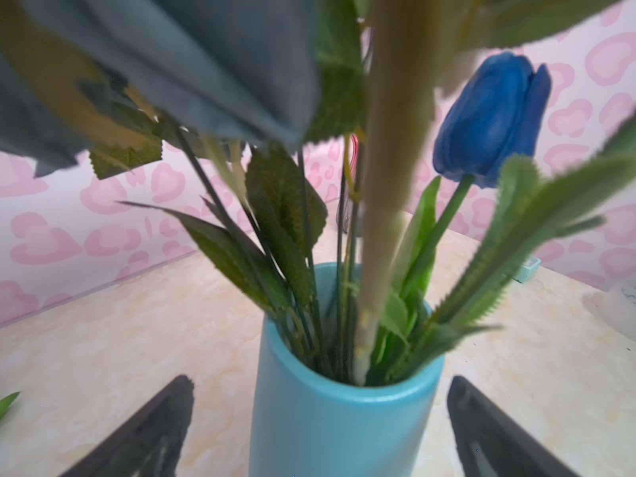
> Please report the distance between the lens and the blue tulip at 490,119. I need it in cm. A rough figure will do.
about 10cm
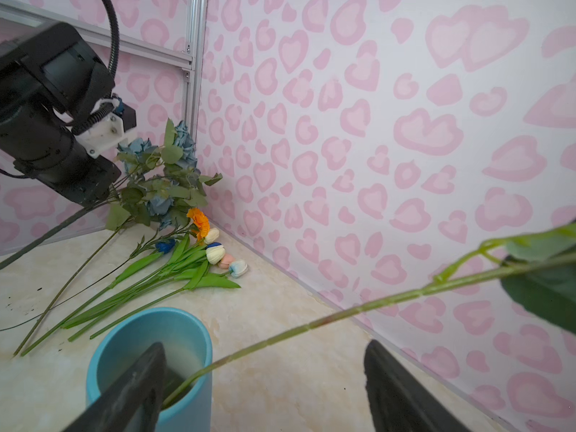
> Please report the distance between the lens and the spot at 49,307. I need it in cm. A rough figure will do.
about 35cm
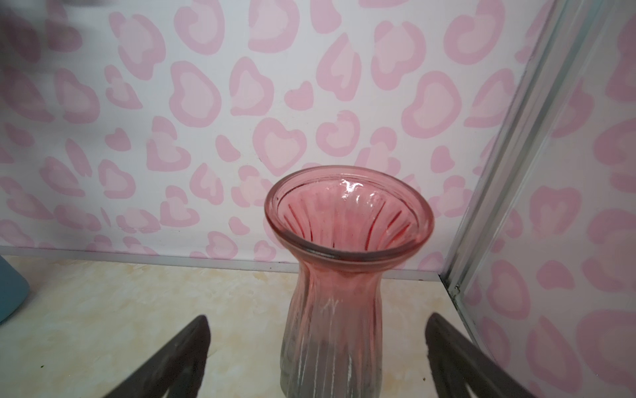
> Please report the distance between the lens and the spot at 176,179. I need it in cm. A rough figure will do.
about 34cm
